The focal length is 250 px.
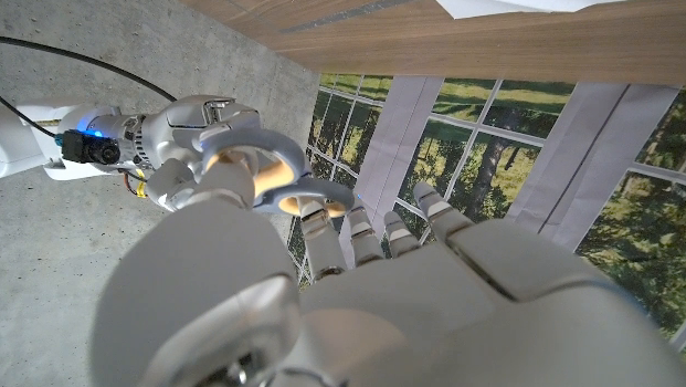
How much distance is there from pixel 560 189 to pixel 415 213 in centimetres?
25.6

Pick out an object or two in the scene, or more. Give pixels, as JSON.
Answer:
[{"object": "scissors", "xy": [278, 185]}]

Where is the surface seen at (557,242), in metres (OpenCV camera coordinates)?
(0.324, 0.069, 0.380)

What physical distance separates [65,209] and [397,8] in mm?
888

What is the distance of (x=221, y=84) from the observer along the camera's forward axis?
0.76m

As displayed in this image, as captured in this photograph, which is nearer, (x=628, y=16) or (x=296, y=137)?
(x=628, y=16)

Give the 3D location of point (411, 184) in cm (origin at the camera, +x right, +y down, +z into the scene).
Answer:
(16.4, -2.0, 59.7)

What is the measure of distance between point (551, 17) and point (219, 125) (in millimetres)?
366

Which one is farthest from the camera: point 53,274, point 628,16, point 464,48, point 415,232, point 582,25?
point 53,274

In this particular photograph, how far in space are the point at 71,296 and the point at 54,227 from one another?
0.21 meters

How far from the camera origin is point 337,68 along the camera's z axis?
77.3cm

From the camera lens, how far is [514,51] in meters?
0.37

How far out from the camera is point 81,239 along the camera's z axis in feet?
2.17

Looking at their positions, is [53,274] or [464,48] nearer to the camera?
[464,48]

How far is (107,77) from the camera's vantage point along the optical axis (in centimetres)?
60.3

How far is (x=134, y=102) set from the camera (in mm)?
648

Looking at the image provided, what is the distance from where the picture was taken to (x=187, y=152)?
0.25 metres

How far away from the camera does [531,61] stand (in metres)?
0.38
